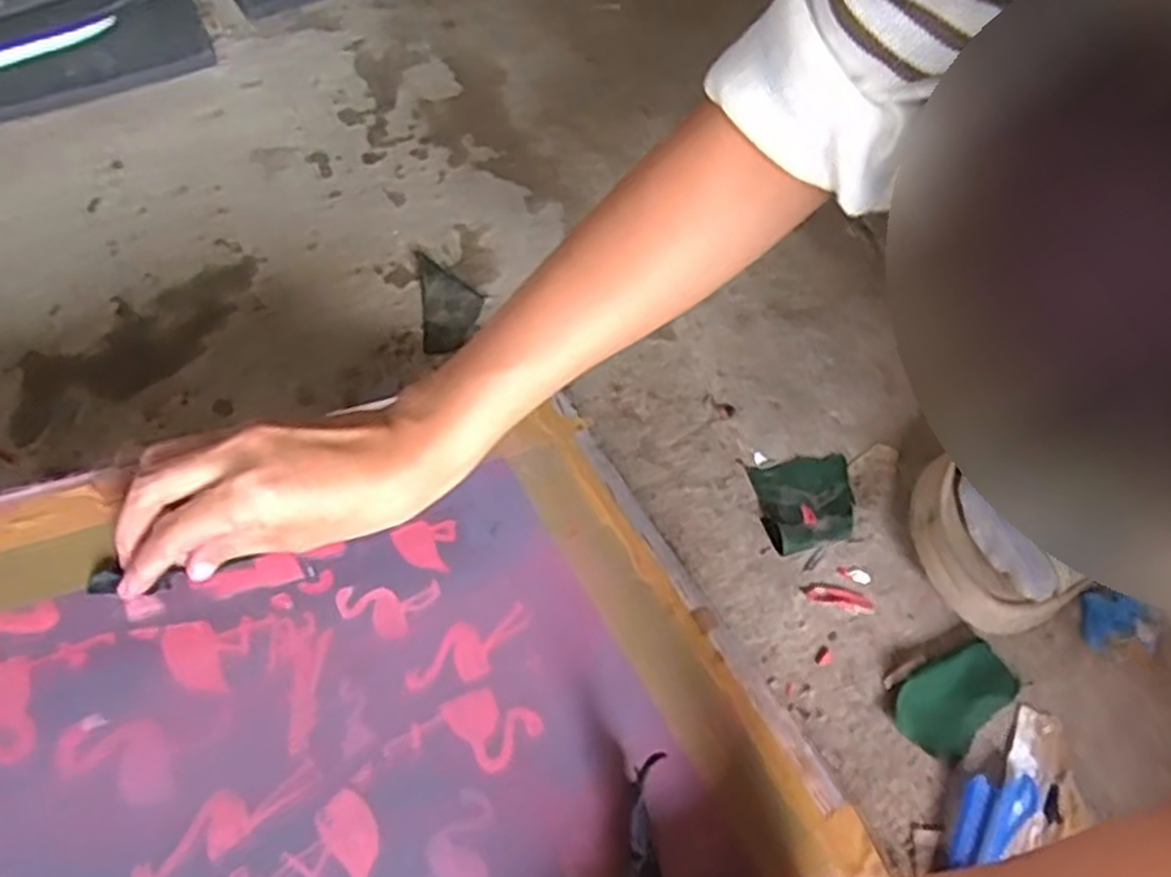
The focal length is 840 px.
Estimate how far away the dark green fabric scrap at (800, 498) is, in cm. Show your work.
Opposite edges: (759, 516), (854, 492)
Real size ~ 6.1 cm
Apparent size = sqrt((854 - 759)**2 + (516 - 492)**2) = 98 px
Distance = focal length * real size / apparent size = 840 * 6.1 / 98 = 52.3 cm
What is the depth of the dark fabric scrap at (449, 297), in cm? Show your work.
Opposite edges: (420, 249), (431, 357)
Real size ~ 7.6 cm
Apparent size = sqrt((431 - 420)**2 + (357 - 249)**2) = 109 px
Distance = focal length * real size / apparent size = 840 * 7.6 / 109 = 58.6 cm
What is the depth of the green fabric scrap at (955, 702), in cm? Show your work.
Opposite edges: (907, 740), (995, 652)
Real size ~ 6.8 cm
Apparent size = sqrt((995 - 907)**2 + (740 - 652)**2) = 124 px
Distance = focal length * real size / apparent size = 840 * 6.8 / 124 = 46.1 cm
